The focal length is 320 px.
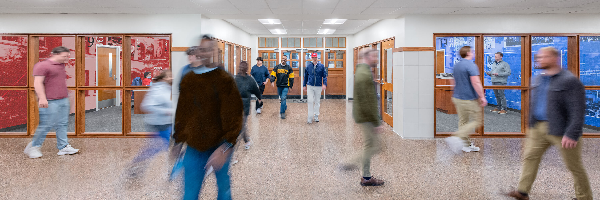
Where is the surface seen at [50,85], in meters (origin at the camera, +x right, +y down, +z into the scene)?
(-3.26, -0.18, 4.18)

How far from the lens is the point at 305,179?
11.5 ft

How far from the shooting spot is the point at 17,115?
255 inches

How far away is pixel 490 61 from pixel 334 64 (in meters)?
5.13

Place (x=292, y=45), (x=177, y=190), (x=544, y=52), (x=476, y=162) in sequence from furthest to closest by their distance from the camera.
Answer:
(x=292, y=45) → (x=476, y=162) → (x=177, y=190) → (x=544, y=52)

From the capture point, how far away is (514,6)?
4.86 m

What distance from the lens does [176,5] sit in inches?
194

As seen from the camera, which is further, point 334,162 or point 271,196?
point 334,162

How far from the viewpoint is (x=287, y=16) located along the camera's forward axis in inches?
234

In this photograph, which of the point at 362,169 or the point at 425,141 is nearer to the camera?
the point at 362,169

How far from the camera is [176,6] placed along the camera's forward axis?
16.3 ft

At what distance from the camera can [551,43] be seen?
7.82 meters

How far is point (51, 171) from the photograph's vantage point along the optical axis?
3.72m

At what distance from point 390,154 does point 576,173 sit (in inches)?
86.6

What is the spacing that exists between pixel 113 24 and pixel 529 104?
24.3ft

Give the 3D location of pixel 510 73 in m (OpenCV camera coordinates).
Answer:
(4.98, -0.62, 7.56)

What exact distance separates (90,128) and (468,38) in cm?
1018

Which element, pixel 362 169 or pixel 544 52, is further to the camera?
pixel 362 169

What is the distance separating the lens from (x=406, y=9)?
5.11m

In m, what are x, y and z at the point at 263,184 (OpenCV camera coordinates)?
(-0.38, 0.88, 3.33)

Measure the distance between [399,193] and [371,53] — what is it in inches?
54.1

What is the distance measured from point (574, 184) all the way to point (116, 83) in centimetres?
1126

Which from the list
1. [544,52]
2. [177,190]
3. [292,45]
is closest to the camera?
[544,52]
